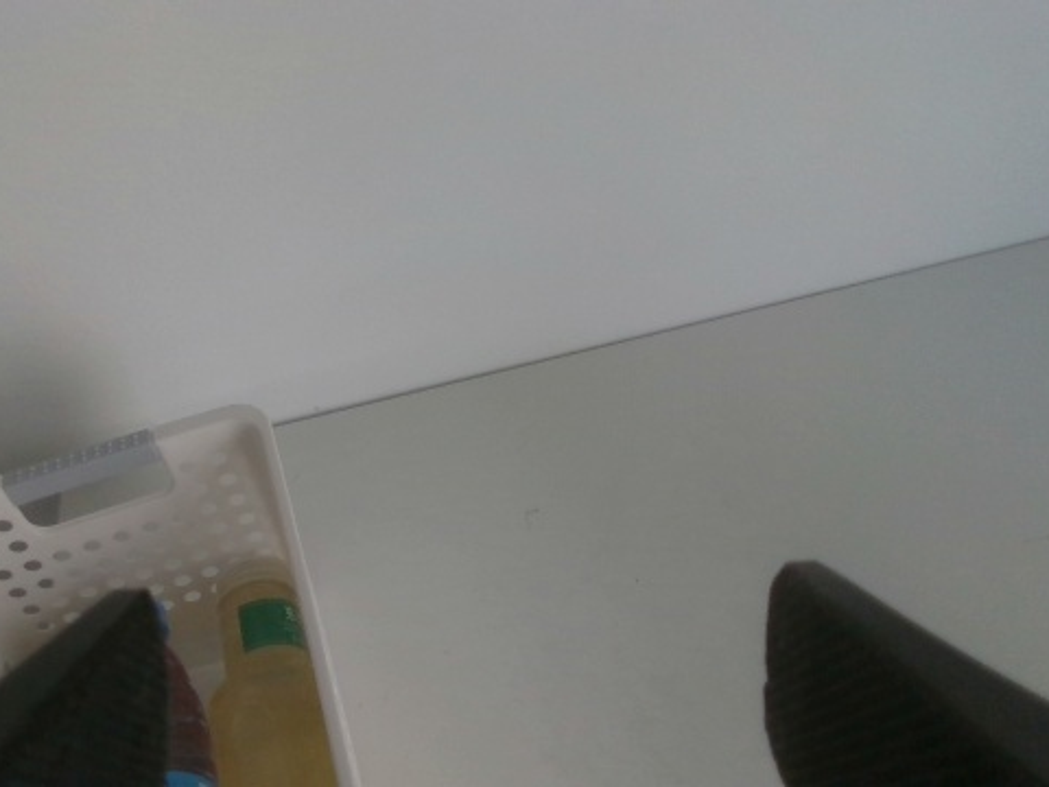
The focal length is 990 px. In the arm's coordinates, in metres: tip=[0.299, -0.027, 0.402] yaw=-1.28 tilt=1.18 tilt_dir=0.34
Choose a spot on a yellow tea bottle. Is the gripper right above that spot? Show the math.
Yellow tea bottle: pixel (269, 678)
Where the gripper would land: below the picture
Error right in the picture ≈ -0.132 m
Error up in the picture ≈ 0.181 m
Picture right, in the arm's axes = (cos(yaw), sin(yaw)) = (cos(-1.28), sin(-1.28)) = (0.287, -0.958)
Picture up, in the arm's axes = (-sin(yaw), cos(yaw)) = (0.958, 0.287)
Move = error right × picture right + error up × picture up = -0.132 × (0.287, -0.958) + 0.181 × (0.958, 0.287) = (0.136, 0.178) m
Goal = tip + move = (0.299, -0.027) + (0.136, 0.178) = (0.435, 0.151) m
Distance to move = √(0.136² + 0.178²) = 0.224 m
Lined up (within 0.02 m)? 0.224 ≥ 0.02, so no
